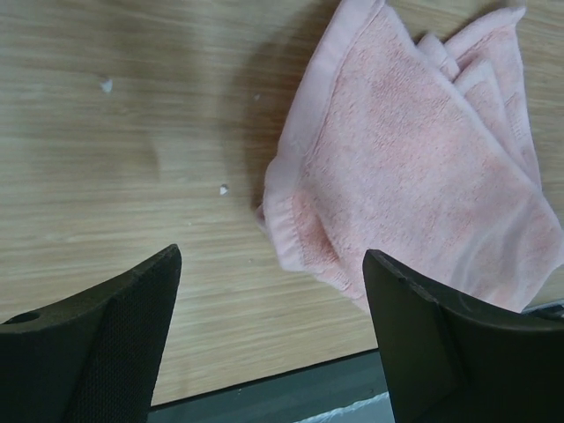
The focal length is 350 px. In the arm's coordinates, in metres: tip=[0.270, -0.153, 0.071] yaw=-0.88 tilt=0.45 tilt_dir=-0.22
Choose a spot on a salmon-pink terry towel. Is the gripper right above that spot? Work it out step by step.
Salmon-pink terry towel: pixel (406, 159)
Going straight down, the gripper lands at: (237, 188)
Offset right in the picture ≈ 0.092 m
Offset up in the picture ≈ 0.014 m
Picture right, in the arm's axes = (cos(yaw), sin(yaw)) = (cos(-0.88), sin(-0.88)) = (0.637, -0.771)
Picture up, in the arm's axes = (-sin(yaw), cos(yaw)) = (0.771, 0.637)
Move = offset right × picture right + offset up × picture up = 0.092 × (0.637, -0.771) + 0.014 × (0.771, 0.637) = (0.069, -0.062) m
Target = tip + move = (0.270, -0.153) + (0.069, -0.062) = (0.339, -0.215) m
Length of the move = √(0.069² + (-0.062)²) = 0.093 m
Lined up (within 0.02 m)? 0.093 ≥ 0.02, so no
